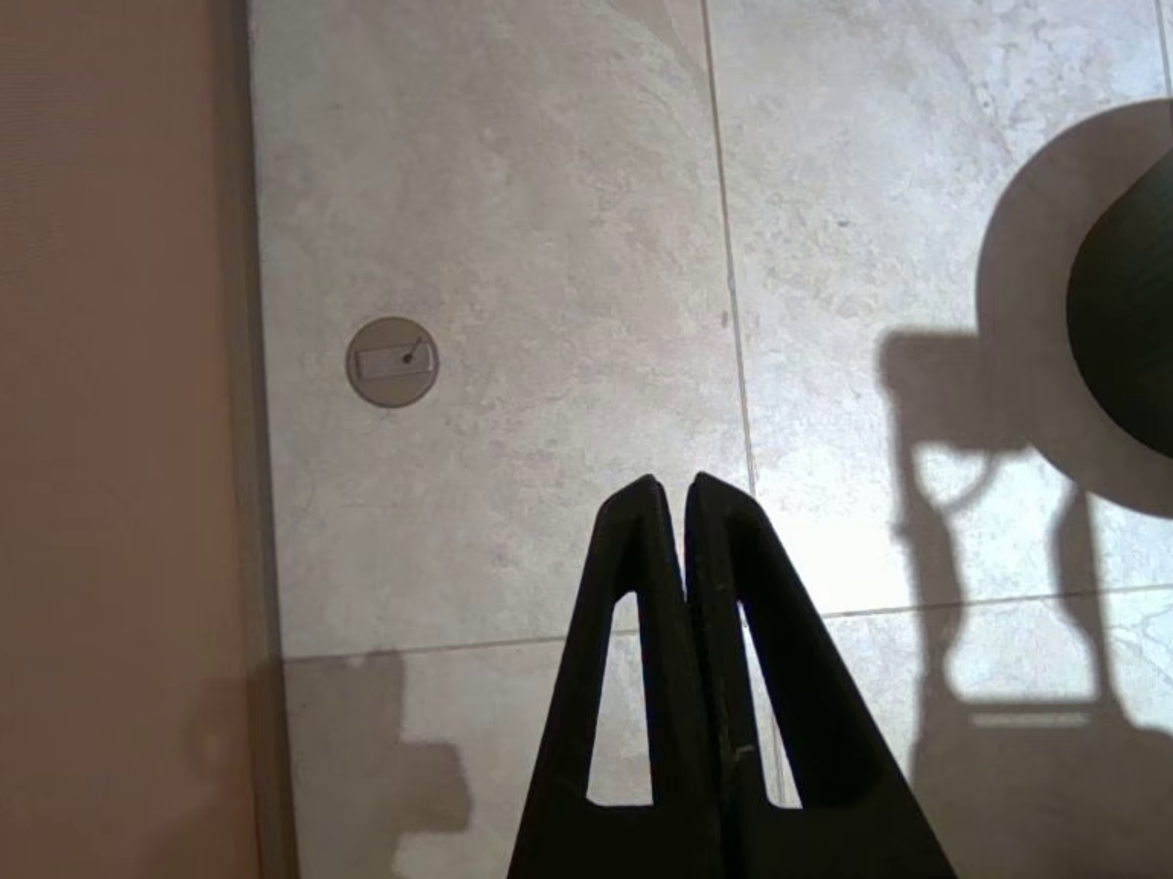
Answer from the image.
In reality, the round floor plug is 6 centimeters wide.
The round floor plug lies at roughly 64 centimeters from the camera.
